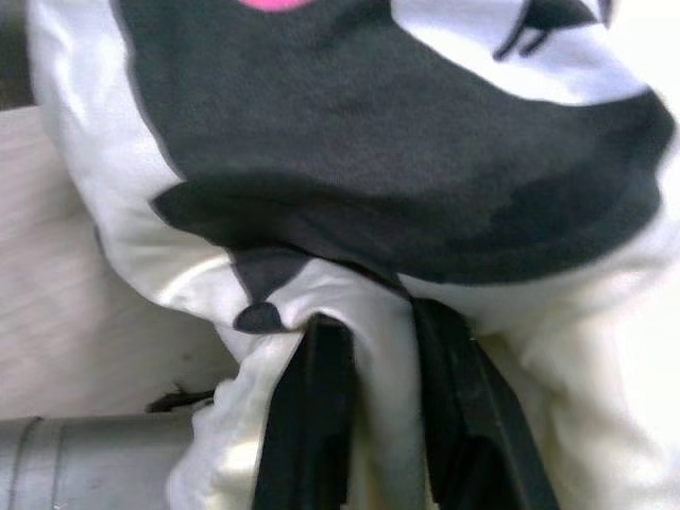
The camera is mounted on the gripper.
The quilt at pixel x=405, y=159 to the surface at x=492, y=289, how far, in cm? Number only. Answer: 2.8
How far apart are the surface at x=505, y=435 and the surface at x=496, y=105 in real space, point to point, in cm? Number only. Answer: 5.1
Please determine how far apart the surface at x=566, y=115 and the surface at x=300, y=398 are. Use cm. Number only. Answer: 6.2
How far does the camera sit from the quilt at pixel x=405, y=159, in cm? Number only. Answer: 7.2
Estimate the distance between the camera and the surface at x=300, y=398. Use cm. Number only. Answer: 6.9
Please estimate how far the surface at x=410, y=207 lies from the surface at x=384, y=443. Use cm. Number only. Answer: 4.3
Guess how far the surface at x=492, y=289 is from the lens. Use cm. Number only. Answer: 7.6
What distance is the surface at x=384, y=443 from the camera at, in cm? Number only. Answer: 7.7
